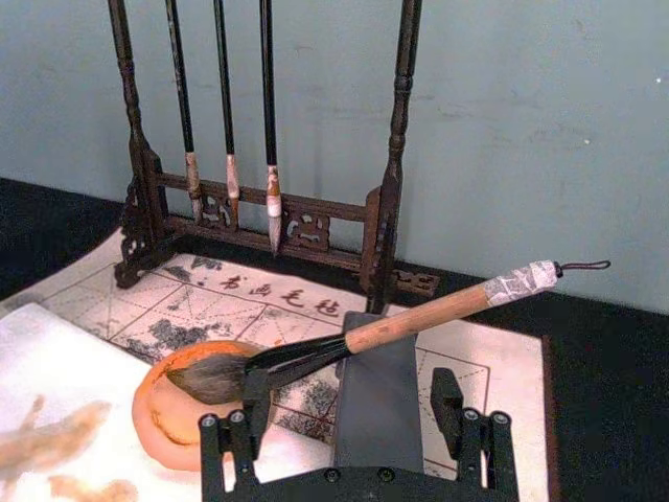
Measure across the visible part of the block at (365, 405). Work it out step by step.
Physical size ≈ 4.4 cm
Endpoints: (336, 407), (418, 404)
Size in pixels = √((418 − 336)² + (407 − 404)²) = 82 px
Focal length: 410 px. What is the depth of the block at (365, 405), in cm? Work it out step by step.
Distance from the camera = focal length × physical size ÷ size in pixels = 410 × 4.4 ÷ 82 = 22.0 cm
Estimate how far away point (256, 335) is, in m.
0.352
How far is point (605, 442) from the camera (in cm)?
26.7
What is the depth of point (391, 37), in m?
0.382
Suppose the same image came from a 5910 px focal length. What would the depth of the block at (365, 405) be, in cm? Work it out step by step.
Distance from the camera = focal length × physical size ÷ size in pixels = 5910 × 4.4 ÷ 82 = 317.1 cm
